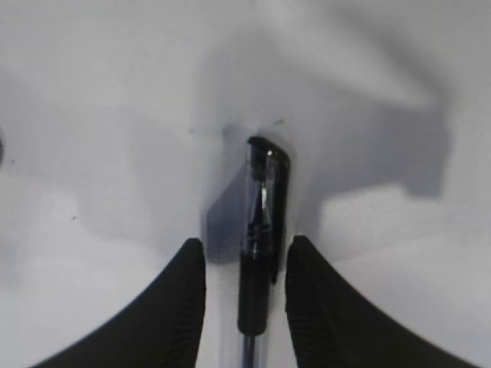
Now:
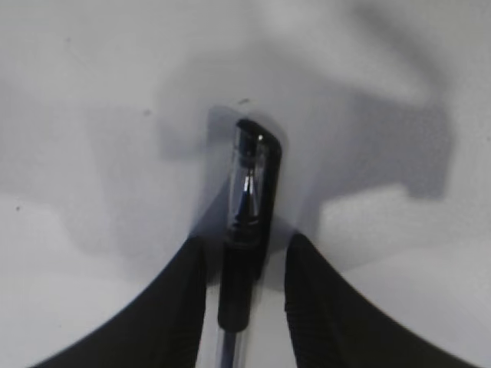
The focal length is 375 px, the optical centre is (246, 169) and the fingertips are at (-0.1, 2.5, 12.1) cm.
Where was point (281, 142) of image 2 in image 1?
[290, 155]
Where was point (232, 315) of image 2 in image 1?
[251, 320]
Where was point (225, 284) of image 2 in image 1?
[242, 289]
